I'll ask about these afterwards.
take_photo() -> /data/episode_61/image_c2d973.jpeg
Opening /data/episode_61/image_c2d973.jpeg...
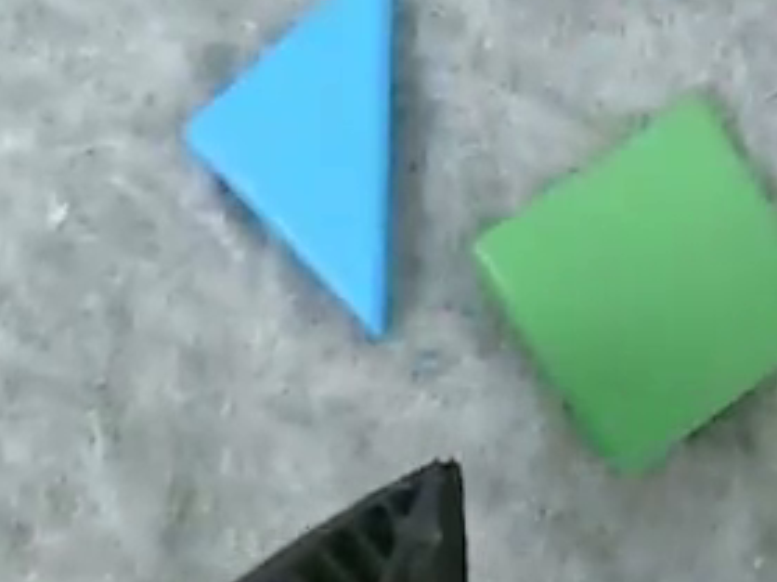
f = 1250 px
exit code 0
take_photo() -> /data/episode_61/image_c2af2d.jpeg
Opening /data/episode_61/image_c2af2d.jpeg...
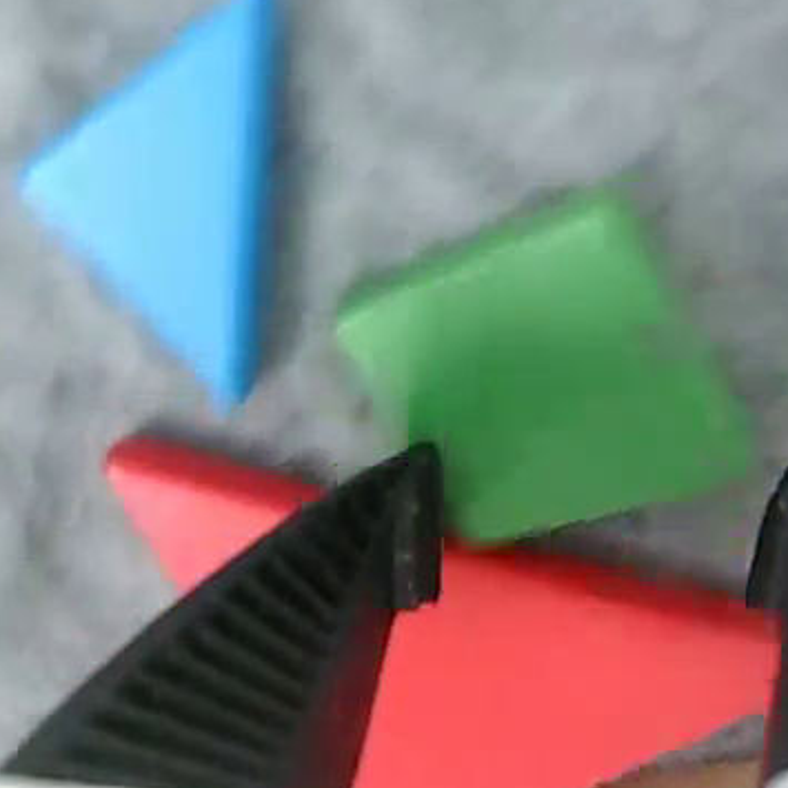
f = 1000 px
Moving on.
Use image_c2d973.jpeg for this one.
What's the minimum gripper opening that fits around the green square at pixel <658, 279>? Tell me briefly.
36 millimeters wide.
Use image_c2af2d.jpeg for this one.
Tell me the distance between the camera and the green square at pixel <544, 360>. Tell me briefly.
Somewhere near 106 millimeters.
